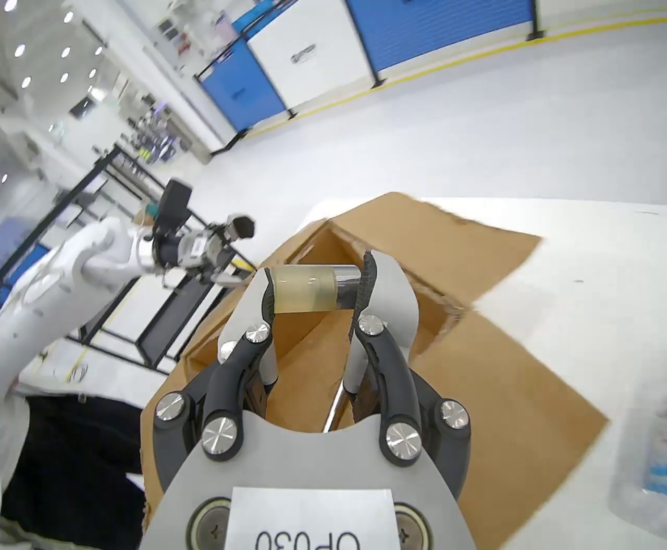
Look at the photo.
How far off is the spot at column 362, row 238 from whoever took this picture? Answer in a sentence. From the viewpoint of this photo, the spot at column 362, row 238 is 1.1 feet away.
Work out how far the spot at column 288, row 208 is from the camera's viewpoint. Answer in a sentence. The spot at column 288, row 208 lies at roughly 6.9 feet from the camera.
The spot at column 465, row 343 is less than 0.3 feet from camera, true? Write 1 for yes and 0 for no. 0
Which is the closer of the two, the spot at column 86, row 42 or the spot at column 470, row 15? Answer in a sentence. Out of the spot at column 86, row 42 and the spot at column 470, row 15, closest to the camera is the spot at column 470, row 15.
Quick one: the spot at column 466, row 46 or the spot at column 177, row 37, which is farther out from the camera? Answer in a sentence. Between the spot at column 177, row 37 and the spot at column 466, row 46, the more distant from the lens is the spot at column 177, row 37.
